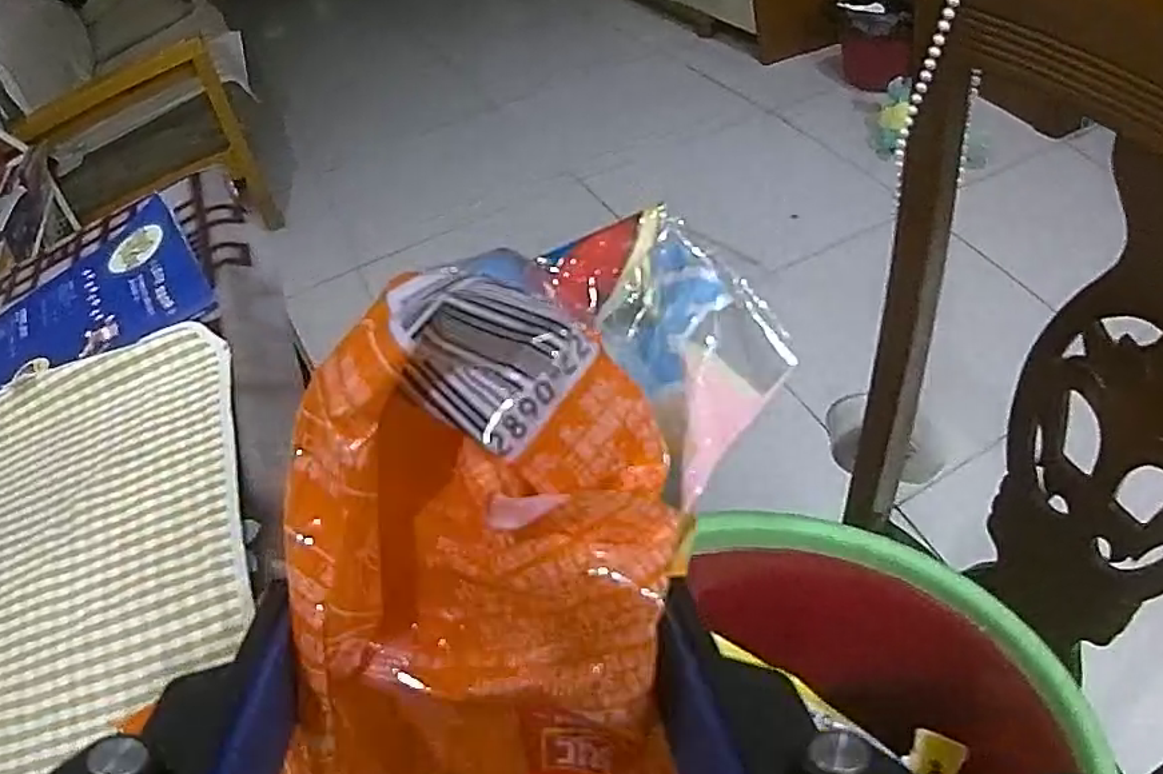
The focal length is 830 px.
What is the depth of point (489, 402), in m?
0.108
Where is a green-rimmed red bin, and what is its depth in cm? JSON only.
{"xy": [1008, 634], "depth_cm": 22.7}
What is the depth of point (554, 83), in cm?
243.9
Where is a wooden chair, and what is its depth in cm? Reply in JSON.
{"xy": [1154, 302], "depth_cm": 31.2}
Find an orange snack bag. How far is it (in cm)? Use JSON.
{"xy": [486, 569], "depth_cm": 10.8}
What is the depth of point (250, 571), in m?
0.386
